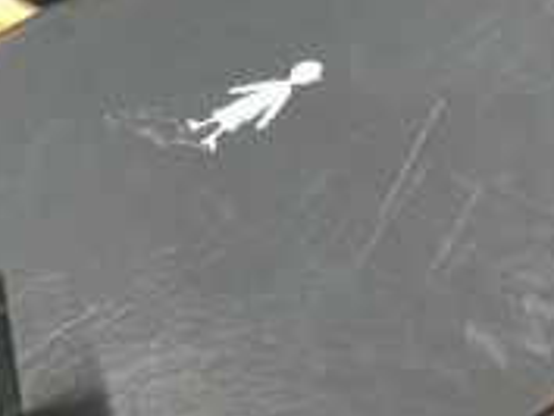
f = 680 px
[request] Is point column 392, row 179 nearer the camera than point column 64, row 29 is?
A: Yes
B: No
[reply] A
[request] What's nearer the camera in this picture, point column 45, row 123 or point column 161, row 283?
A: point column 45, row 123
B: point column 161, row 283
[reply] B
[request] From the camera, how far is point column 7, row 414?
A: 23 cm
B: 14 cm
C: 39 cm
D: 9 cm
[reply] D
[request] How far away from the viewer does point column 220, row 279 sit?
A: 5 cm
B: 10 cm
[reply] B
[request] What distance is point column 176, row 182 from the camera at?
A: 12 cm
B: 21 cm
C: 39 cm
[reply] A
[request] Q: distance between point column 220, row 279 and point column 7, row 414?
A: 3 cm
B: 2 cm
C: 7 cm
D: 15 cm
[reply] A
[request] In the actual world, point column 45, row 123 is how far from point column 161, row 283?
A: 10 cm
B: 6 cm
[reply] B
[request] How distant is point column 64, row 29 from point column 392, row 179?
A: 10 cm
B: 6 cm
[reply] A
